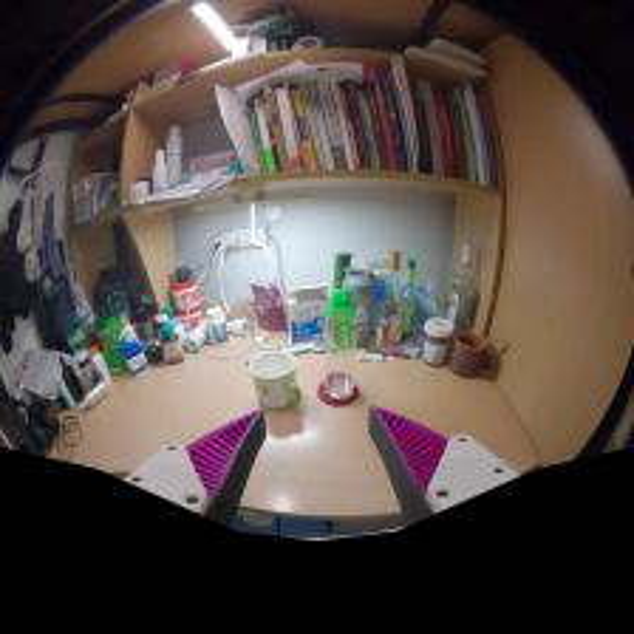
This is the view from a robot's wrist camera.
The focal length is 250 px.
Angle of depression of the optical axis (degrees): 24 degrees
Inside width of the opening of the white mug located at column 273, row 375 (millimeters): 89 mm
